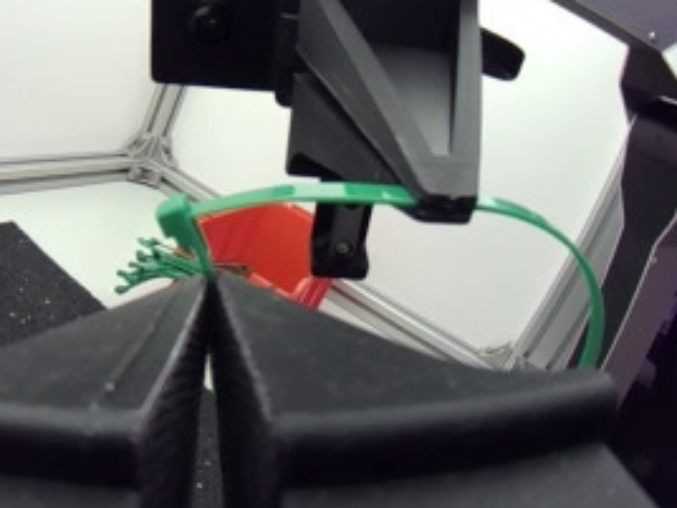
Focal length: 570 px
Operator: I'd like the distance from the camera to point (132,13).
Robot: 30.4 inches.
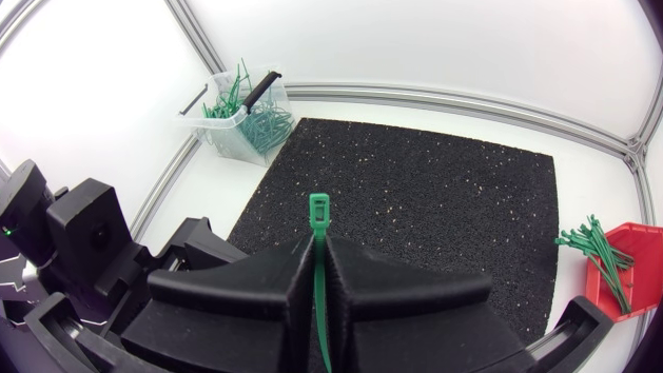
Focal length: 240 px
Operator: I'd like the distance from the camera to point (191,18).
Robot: 20.2 inches.
